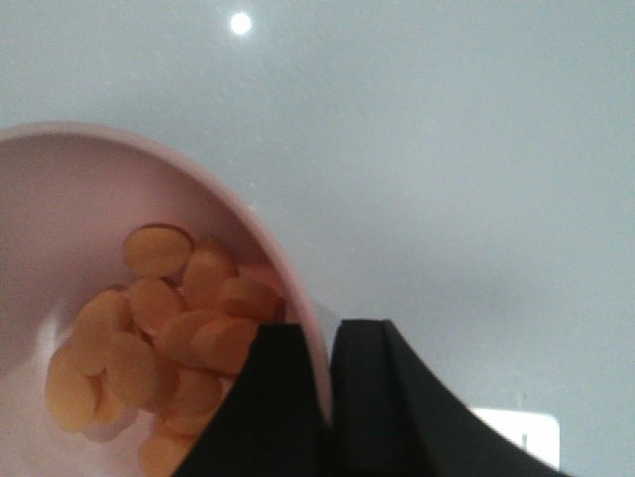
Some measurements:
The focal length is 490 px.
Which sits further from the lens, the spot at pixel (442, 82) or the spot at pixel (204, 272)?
the spot at pixel (442, 82)
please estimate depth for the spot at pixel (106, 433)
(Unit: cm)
15.6 centimeters
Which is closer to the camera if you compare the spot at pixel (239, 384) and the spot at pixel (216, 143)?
the spot at pixel (239, 384)
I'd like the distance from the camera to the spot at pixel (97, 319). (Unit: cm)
15.6 centimeters
